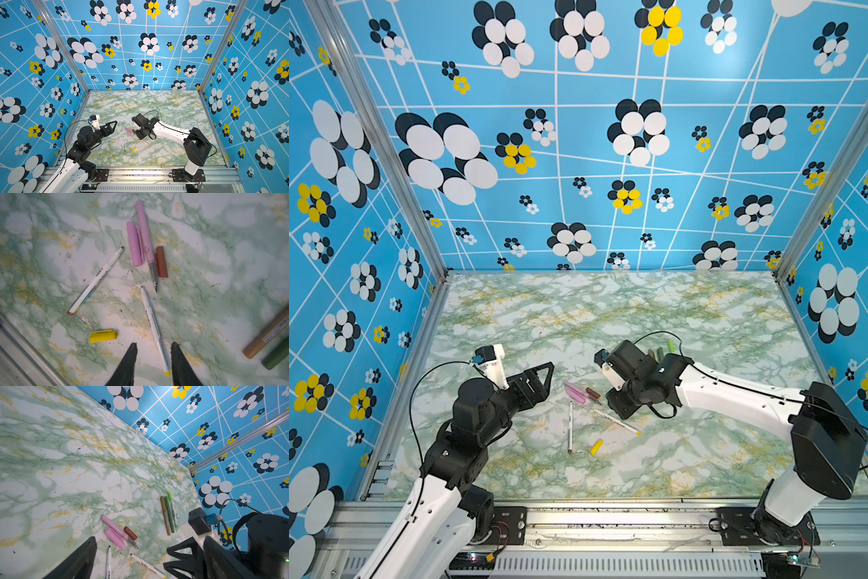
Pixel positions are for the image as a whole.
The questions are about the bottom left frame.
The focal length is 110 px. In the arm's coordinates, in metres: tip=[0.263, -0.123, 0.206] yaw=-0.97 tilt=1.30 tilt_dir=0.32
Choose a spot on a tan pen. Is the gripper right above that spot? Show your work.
Tan pen: at (165, 516)
Going straight down, the gripper lands at: (70, 564)
Error right in the picture ~ 0.267 m
Error up in the picture ~ 0.155 m
Picture right, in the arm's axes = (cos(yaw), sin(yaw)) = (cos(-0.97), sin(-0.97)) = (0.565, -0.825)
Picture up, in the arm's axes = (-sin(yaw), cos(yaw)) = (0.825, 0.565)
Move = error right * picture right + error up * picture up = 0.267 * (0.565, -0.825) + 0.155 * (0.825, 0.565) = (0.279, -0.133) m
Goal = tip + move = (0.263, -0.123) + (0.279, -0.133) = (0.542, -0.256) m
Distance to move = sqrt(0.279**2 + (-0.133)**2) = 0.309 m
Lined up (within 0.02 m)? 0.309 >= 0.02, so no
